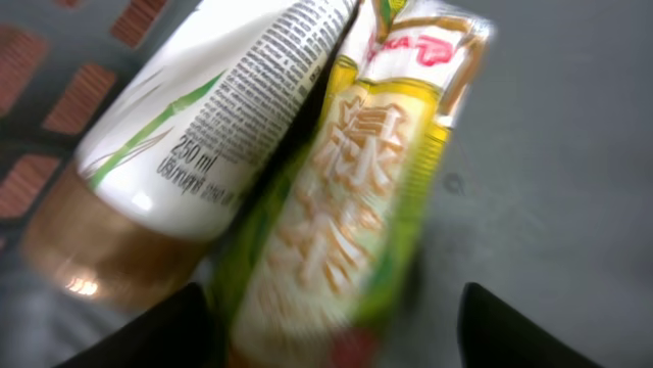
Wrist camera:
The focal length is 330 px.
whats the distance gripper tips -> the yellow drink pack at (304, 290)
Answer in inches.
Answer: 1.0 inches.
